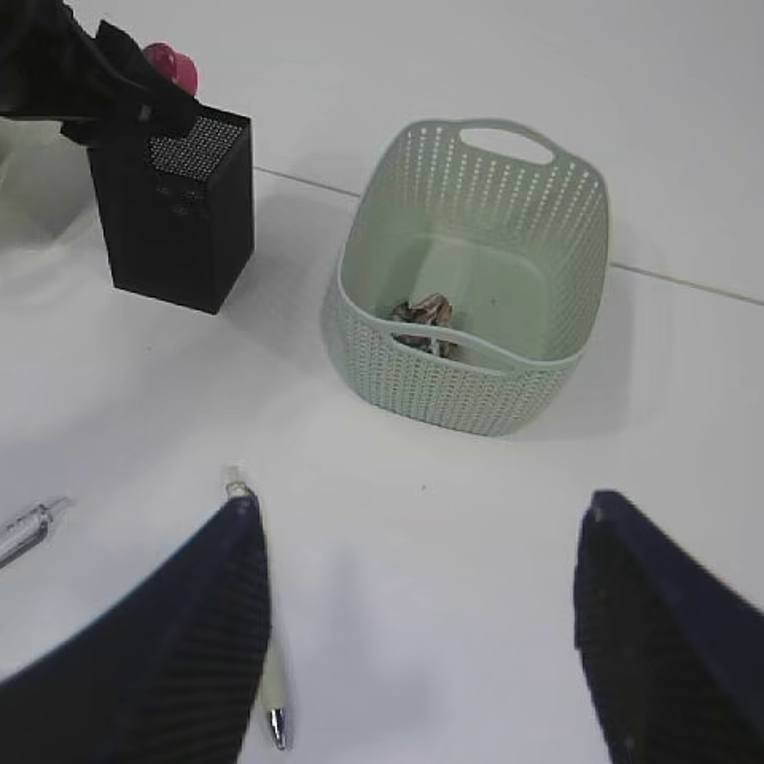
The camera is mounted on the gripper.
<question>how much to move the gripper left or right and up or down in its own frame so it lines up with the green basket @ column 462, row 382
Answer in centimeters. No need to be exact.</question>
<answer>right: 3 centimeters, then down: 12 centimeters</answer>
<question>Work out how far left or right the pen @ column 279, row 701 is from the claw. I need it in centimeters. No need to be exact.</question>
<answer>left: 6 centimeters</answer>
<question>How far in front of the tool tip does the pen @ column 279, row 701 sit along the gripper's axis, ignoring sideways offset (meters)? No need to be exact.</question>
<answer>~0.16 meters</answer>
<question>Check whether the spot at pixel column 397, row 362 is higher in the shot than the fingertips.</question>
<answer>yes</answer>
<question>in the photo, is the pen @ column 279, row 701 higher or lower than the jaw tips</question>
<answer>lower</answer>
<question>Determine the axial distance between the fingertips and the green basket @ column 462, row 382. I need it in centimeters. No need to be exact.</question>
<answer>~29 centimeters</answer>
